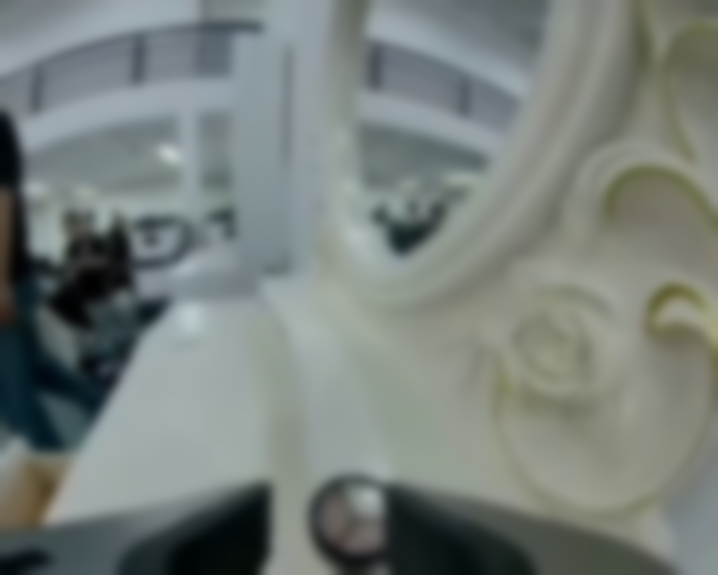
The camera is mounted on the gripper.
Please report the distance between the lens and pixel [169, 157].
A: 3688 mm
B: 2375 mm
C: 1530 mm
A

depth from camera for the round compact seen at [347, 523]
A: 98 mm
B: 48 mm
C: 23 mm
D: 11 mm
A

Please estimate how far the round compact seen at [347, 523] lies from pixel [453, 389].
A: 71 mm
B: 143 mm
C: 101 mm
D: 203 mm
B

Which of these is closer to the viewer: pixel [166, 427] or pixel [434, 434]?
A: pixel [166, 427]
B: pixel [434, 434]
B

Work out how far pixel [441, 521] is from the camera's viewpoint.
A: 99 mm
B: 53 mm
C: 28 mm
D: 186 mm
B

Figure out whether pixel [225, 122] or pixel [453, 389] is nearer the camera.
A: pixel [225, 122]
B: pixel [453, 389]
B

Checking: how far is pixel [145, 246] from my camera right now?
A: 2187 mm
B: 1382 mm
A

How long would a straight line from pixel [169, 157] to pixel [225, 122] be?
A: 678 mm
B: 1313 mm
B

